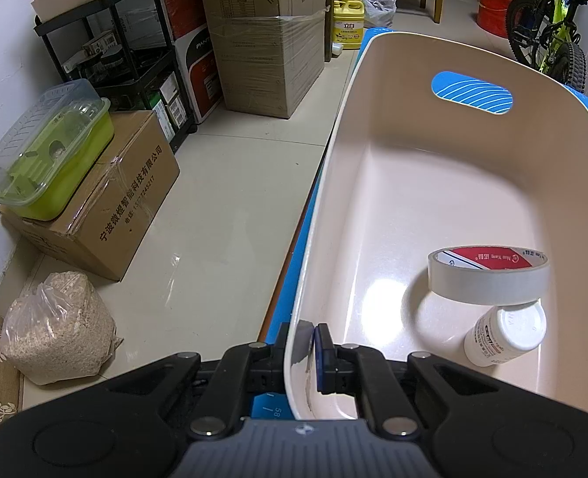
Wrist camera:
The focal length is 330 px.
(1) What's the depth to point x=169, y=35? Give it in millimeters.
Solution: Looks like 749 mm.
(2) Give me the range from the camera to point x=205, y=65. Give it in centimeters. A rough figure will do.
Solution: Close to 94 cm.
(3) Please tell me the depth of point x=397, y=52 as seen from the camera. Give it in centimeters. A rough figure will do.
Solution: It's roughly 24 cm from the lens.
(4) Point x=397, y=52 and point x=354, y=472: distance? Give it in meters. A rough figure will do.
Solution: About 0.29 m.
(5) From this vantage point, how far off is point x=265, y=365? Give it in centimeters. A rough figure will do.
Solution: The depth is 10 cm.
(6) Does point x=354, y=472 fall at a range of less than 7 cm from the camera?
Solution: Yes
